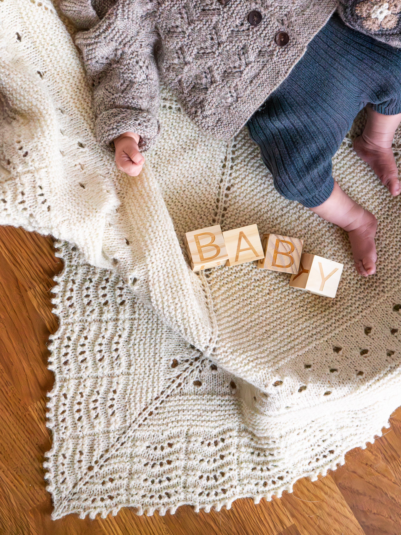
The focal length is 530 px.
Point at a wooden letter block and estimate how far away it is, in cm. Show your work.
Pixel: (317, 275)
Edges: (292, 275), (339, 278)
Span in the image = sqrt((339 - 292)^2 + (278 - 275)^2) = 47 px
Actual span ≈ 6.0 cm
Distance = focal length * actual span / span in the image = 530 * 6.0 / 47 = 67.7 cm
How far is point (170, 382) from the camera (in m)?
0.68
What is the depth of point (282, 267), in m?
0.68
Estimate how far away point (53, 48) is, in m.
0.62
